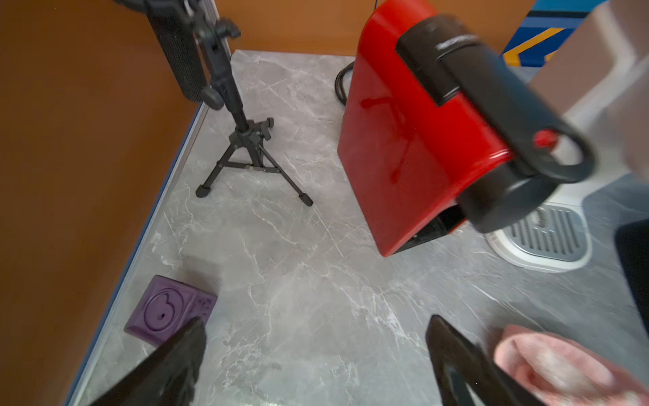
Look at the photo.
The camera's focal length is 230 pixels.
The crumpled pink cloth seen at <555, 366> is at a depth of 25cm.
The real-world distance between the purple block seen at <171, 308> and the point at <200, 340> is approximately 18cm.
The camera sees the small tripod seen at <242, 141> at a depth of 29cm.
The point at <538, 157> appears at a camera distance of 13cm.
In the real scene, the crumpled pink cloth seen at <555, 366> and the point at <369, 113> are separated by 33cm, point to point.
